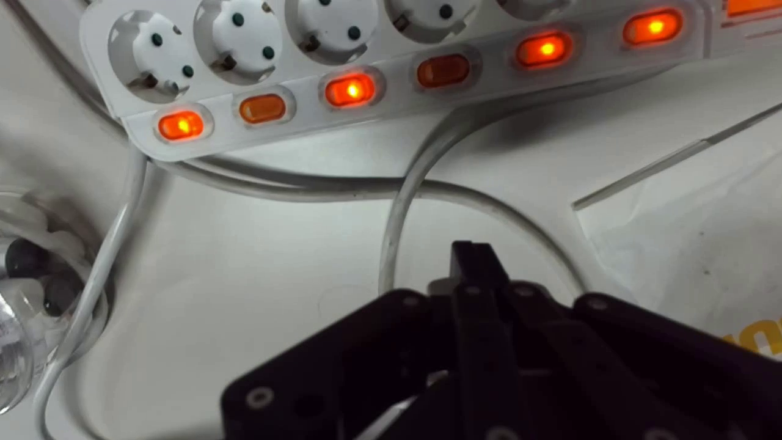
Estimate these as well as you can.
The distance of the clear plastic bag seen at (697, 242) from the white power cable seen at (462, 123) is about 154mm.
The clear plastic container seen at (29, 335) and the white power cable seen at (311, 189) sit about 166mm from each other.
